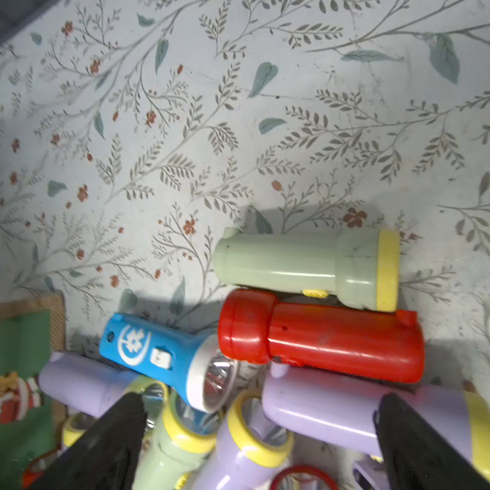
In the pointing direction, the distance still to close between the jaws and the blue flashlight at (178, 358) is 8 centimeters.
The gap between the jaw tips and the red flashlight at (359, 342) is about 9 centimeters.
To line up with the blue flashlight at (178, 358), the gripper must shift left.
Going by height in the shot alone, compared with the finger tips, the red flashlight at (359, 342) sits higher.
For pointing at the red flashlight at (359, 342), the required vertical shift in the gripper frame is down.
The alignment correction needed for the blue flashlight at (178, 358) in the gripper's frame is 6 centimeters to the left and 6 centimeters down.
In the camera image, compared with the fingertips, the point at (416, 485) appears lower.
